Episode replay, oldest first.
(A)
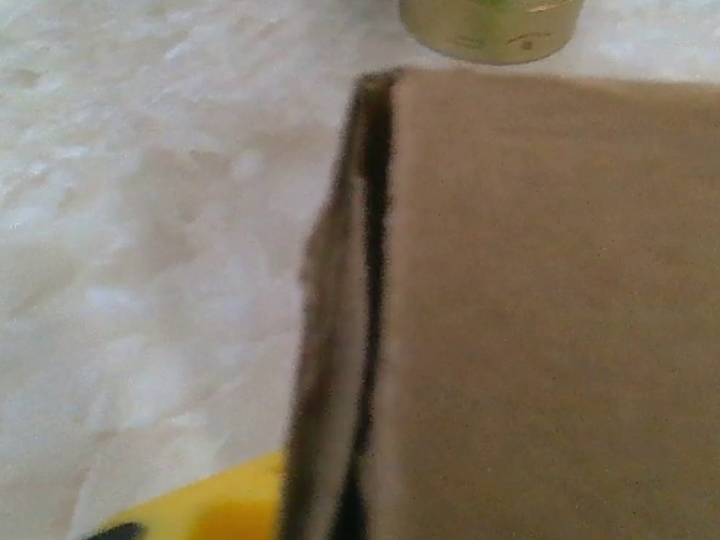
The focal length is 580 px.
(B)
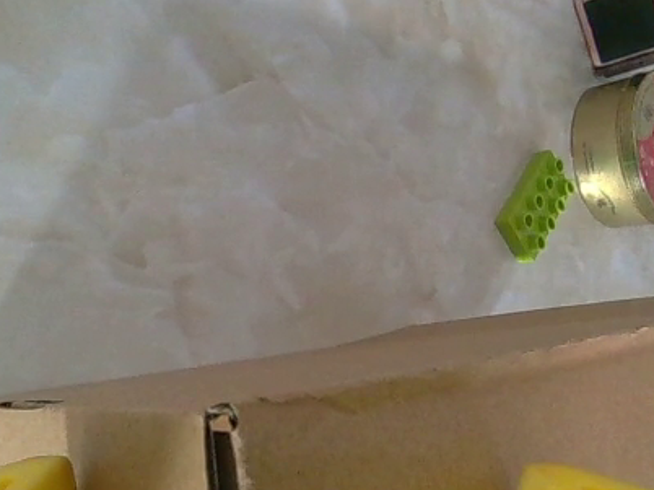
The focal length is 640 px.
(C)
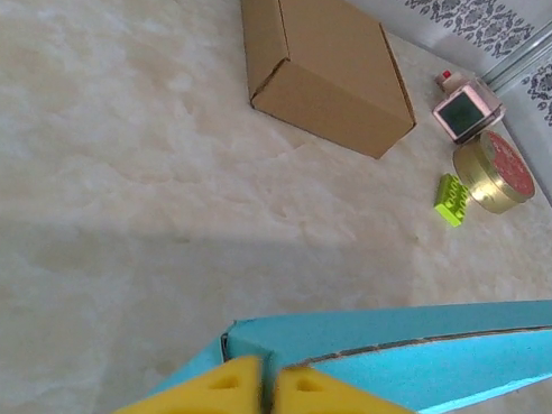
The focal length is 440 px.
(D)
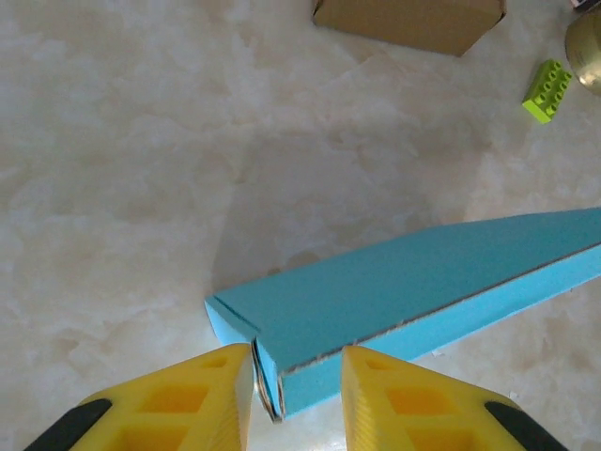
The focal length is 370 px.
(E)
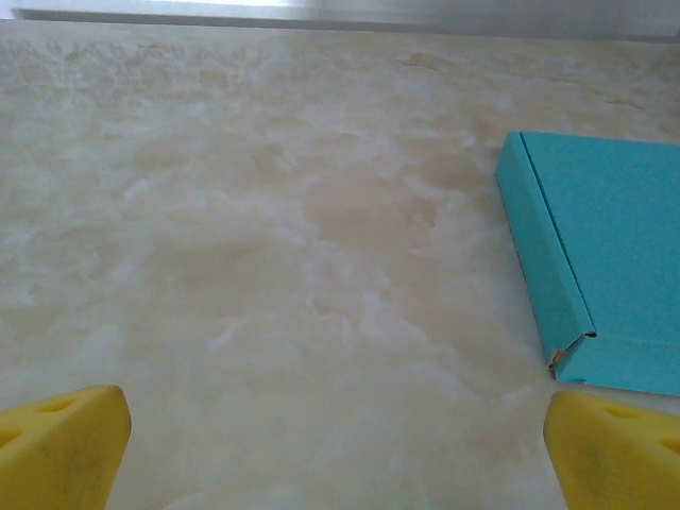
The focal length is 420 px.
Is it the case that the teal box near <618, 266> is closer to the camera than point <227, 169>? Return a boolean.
True
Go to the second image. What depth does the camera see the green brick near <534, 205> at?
~360 mm.
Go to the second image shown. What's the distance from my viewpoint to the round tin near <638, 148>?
~391 mm.
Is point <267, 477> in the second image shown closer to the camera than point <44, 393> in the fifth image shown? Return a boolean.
True
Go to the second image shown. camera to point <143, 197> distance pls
~222 mm.
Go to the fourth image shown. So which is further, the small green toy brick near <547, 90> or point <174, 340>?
The small green toy brick near <547, 90>.
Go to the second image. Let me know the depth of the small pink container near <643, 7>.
~402 mm.
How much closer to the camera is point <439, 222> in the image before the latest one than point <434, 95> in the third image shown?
317 mm.
